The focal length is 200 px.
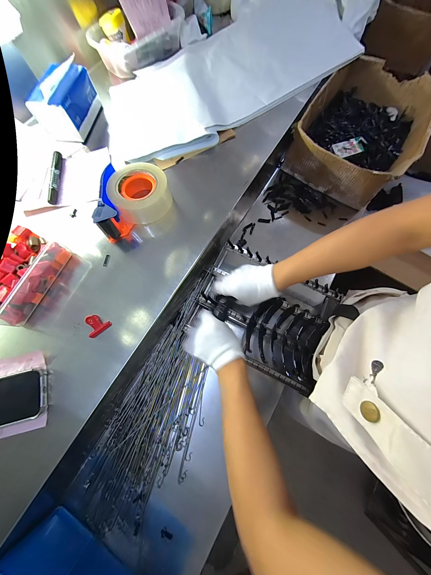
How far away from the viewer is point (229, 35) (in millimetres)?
638

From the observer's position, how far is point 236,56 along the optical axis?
0.591 meters

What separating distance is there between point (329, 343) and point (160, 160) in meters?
0.551

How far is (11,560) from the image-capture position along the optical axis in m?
0.314

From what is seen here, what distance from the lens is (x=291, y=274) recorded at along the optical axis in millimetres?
382

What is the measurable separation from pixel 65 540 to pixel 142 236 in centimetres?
59.4

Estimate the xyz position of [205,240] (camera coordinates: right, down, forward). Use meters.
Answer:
(-0.030, -0.142, 0.622)

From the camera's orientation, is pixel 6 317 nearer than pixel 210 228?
Yes

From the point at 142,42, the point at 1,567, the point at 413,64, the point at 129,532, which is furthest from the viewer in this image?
the point at 413,64

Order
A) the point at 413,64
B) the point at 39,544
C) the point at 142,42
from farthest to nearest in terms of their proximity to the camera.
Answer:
the point at 413,64 → the point at 142,42 → the point at 39,544

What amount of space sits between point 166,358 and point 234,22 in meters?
1.066

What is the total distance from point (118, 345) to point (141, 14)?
0.896 metres

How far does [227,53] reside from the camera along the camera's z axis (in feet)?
1.964

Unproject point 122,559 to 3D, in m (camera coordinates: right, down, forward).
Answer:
(-0.178, 0.520, 0.392)

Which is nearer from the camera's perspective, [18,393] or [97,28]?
[18,393]

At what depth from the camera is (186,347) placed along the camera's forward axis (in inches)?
16.09

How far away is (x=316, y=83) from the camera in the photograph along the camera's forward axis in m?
0.582

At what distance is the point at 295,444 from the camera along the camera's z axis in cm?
109.0

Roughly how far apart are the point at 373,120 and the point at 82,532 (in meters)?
1.281

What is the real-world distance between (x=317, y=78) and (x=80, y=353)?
36.33 inches

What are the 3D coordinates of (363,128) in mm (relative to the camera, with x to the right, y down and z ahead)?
(463, -496, 639)

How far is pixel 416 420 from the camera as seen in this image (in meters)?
0.140

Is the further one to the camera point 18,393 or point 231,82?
point 231,82
